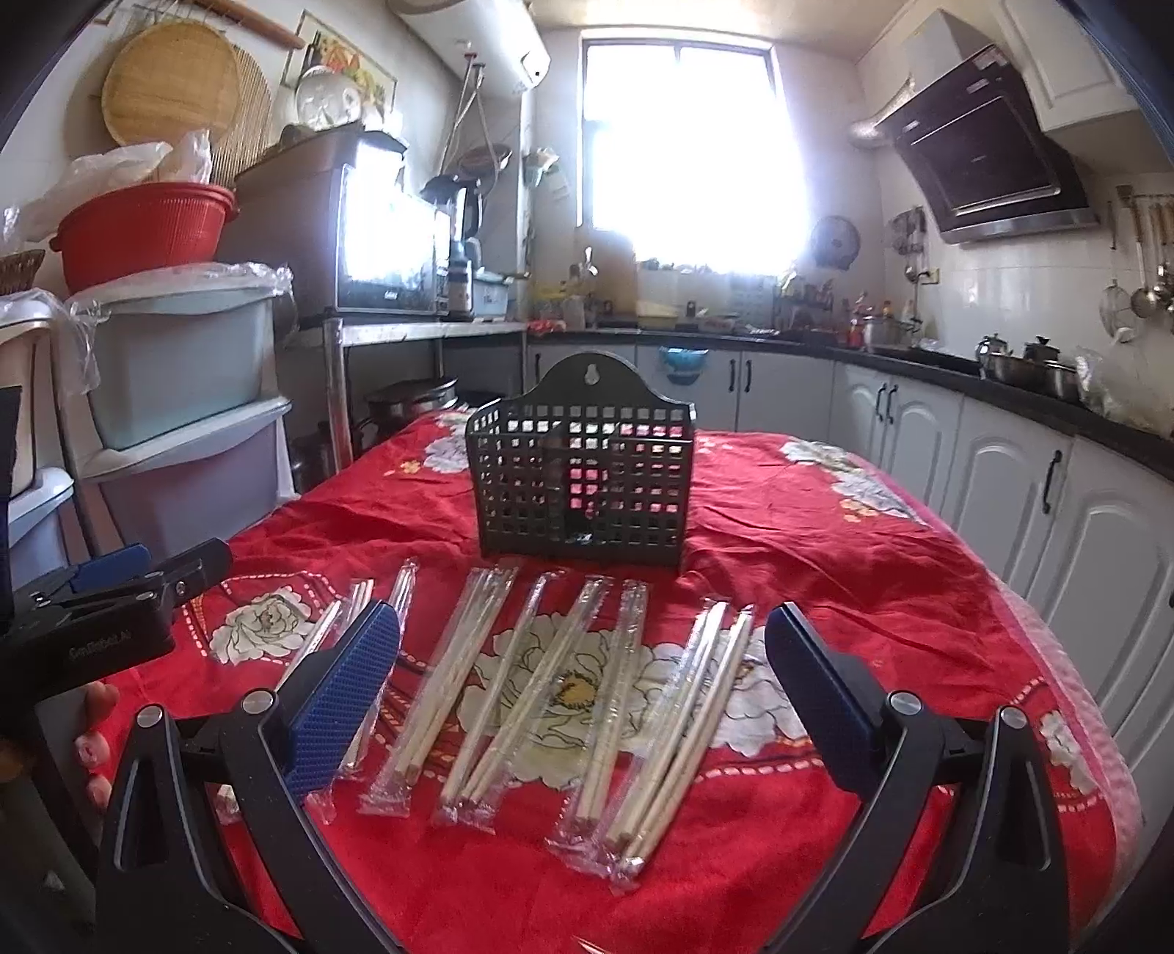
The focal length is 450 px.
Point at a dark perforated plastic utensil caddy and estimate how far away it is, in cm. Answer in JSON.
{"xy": [580, 465], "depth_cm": 34.6}
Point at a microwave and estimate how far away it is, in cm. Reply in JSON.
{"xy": [323, 210], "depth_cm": 53.9}
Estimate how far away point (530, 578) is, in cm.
33.3
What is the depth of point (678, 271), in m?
2.064
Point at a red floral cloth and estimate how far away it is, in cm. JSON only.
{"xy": [789, 518], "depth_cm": 41.7}
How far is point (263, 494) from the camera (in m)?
0.513
